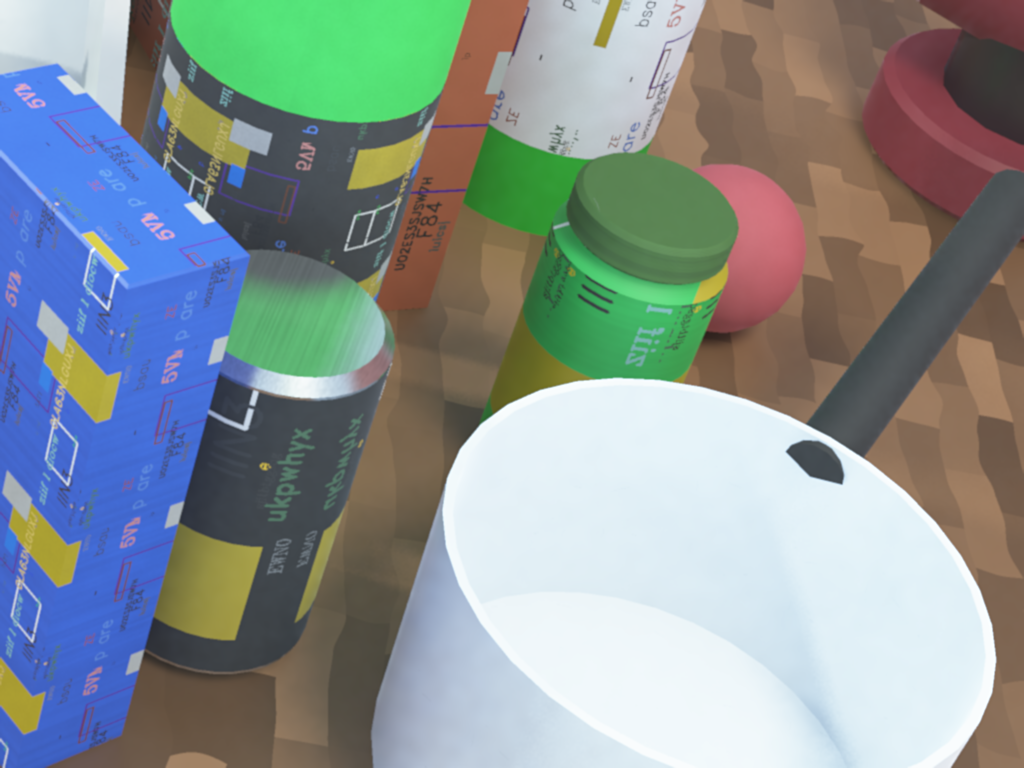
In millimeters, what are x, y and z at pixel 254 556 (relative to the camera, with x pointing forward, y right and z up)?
(706, -76, -51)

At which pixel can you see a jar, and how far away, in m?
(621,279), 0.784 m

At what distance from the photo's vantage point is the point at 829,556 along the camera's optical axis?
2.550 ft

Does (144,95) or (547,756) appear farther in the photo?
(144,95)

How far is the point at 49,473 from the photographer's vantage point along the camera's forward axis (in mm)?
627

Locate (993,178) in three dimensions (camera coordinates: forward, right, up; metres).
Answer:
(0.874, 0.176, 0.075)

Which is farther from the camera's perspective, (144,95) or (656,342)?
(144,95)

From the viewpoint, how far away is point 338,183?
72.9cm

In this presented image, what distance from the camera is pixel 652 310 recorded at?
2.578 ft

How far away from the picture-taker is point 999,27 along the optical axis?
1.06 metres

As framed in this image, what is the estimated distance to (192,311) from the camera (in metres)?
0.60

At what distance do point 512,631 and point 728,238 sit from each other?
0.486 feet

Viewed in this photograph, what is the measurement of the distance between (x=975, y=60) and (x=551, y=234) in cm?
35.5

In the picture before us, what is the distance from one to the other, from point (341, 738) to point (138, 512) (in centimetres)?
12.9

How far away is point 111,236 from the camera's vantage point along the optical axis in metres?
0.59

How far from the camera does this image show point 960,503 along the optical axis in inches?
36.20

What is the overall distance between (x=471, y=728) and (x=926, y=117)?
504mm

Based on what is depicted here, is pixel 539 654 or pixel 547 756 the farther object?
pixel 539 654
